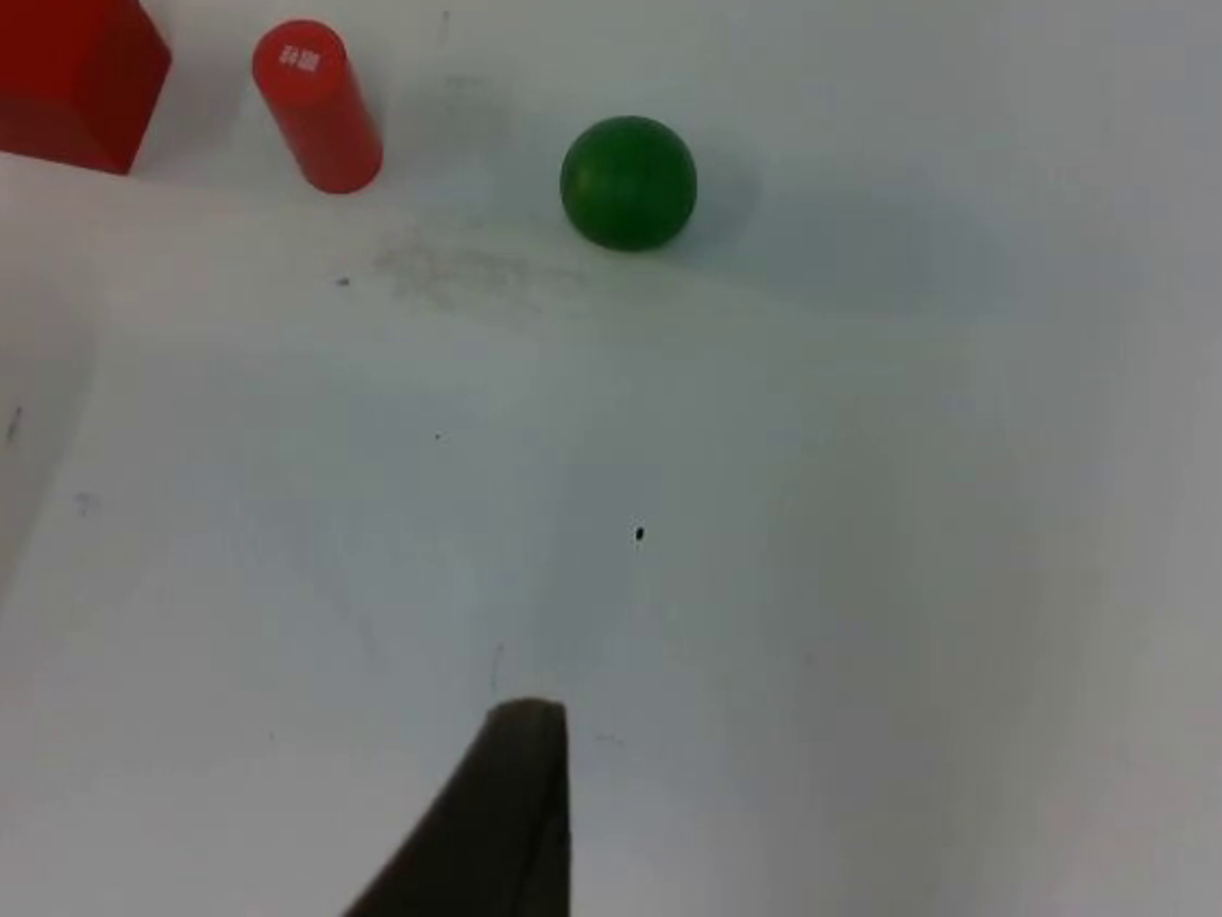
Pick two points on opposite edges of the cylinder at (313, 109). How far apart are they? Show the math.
Actual size ~ 2.7 cm
Opposite edges: (277, 124), (358, 91)
Size in pixels = sqrt((358 - 277)**2 + (124 - 91)**2) = 87 px
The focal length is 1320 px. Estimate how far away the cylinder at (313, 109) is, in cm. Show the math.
Depth = focal length * actual size / size in pixels = 1320 * 2.7 / 87 = 41.0 cm
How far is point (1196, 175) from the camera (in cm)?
45.3
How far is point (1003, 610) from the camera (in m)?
0.405
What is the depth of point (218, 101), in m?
0.466
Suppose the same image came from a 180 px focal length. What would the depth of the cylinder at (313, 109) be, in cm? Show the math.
Depth = focal length * actual size / size in pixels = 180 * 2.7 / 87 = 5.6 cm
